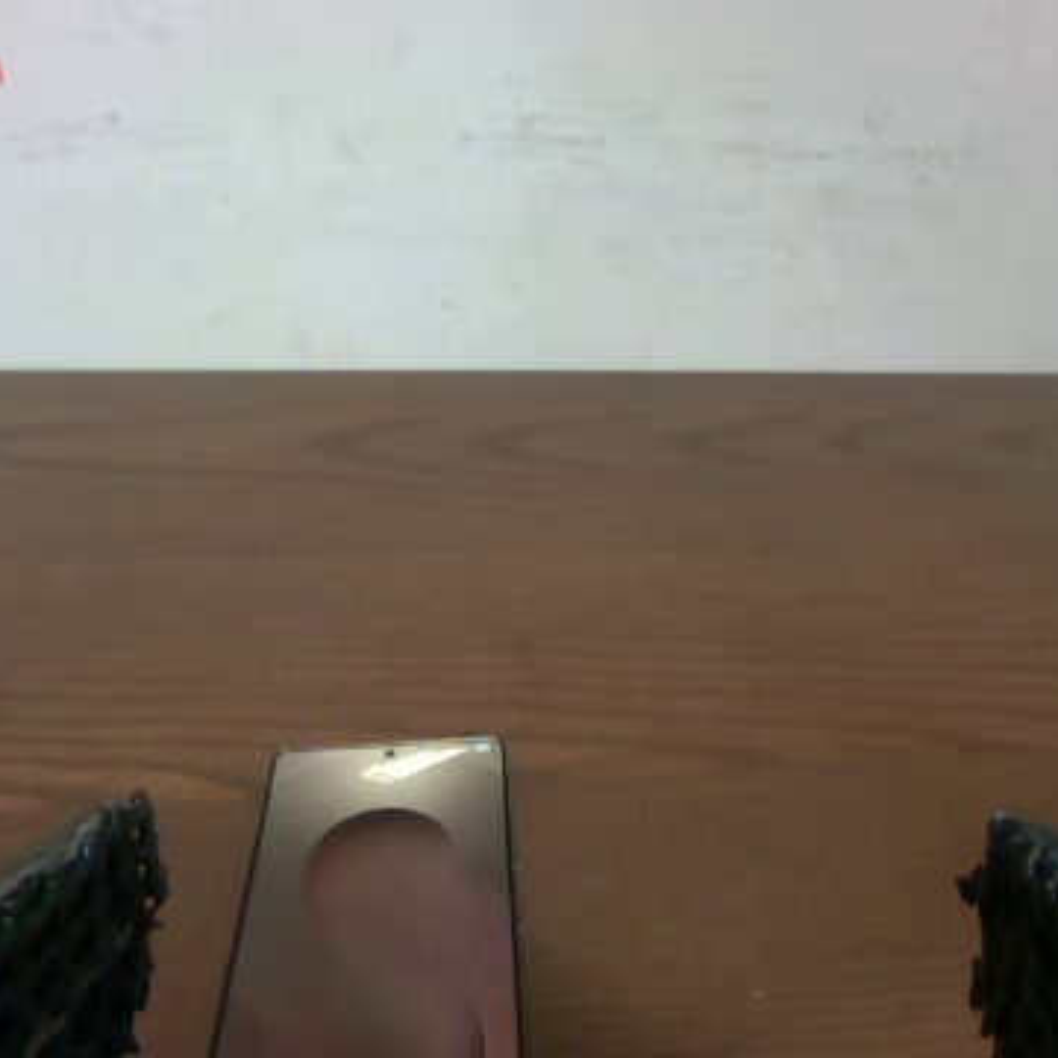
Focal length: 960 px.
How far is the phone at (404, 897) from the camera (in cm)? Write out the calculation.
Real span ≈ 7.9 cm
Endpoints: (245, 897), (512, 897)
Span in pixels = 512 - 245 = 267 px
Depth = focal length × real span / span in pixels = 960 × 7.9 / 267 = 28.4 cm
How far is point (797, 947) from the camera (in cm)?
27.9
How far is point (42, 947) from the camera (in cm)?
7.3
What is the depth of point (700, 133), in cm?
56.5
